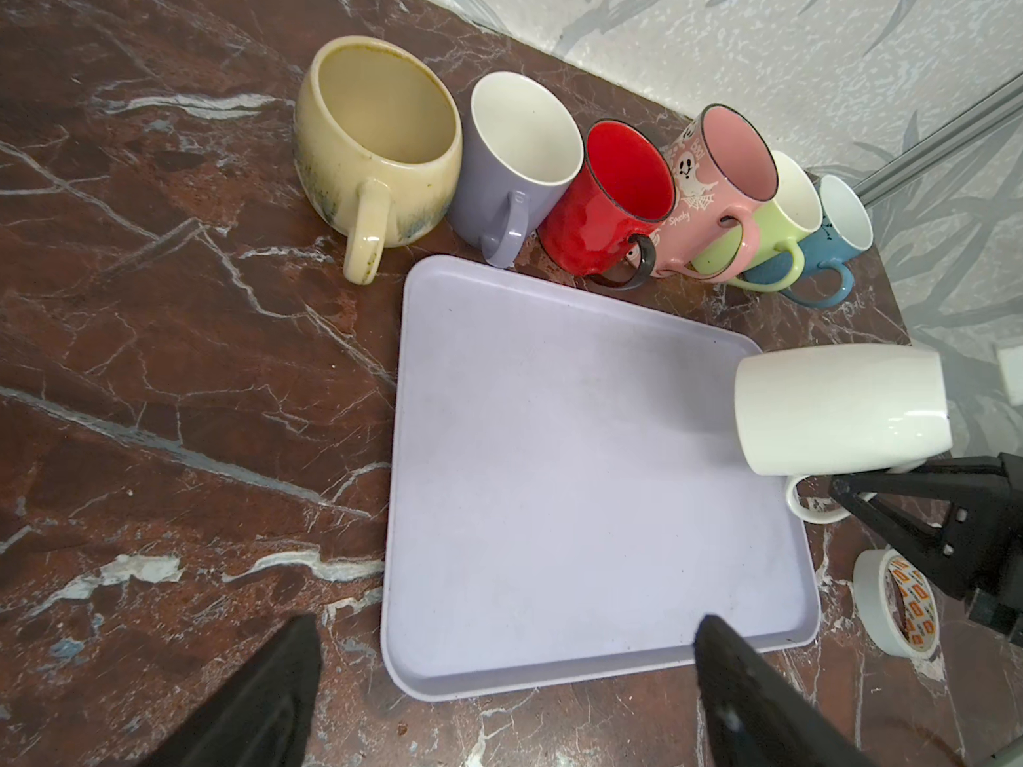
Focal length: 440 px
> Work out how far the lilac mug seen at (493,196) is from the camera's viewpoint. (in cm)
30.5cm.
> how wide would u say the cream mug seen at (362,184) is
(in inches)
4.2in.
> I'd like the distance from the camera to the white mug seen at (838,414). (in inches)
10.9in.
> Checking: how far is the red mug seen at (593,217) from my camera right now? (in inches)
13.3in.
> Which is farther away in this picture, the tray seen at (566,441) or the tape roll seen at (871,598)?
The tape roll.
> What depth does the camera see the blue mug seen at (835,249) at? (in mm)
435mm.
